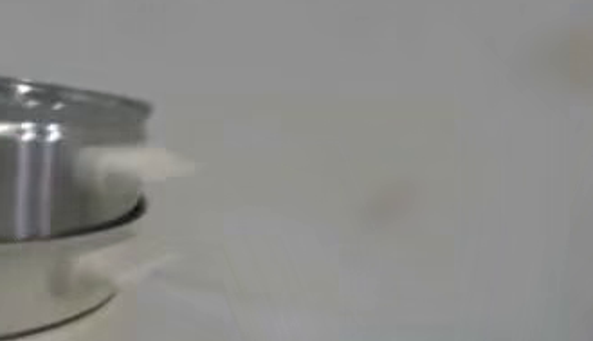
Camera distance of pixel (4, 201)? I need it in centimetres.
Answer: 28.5
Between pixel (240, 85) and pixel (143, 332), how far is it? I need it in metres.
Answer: 0.292
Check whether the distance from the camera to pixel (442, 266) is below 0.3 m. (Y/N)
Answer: N.
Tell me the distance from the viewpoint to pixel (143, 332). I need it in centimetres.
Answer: 57.6
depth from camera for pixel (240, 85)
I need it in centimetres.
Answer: 67.9
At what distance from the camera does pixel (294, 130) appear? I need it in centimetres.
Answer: 67.7
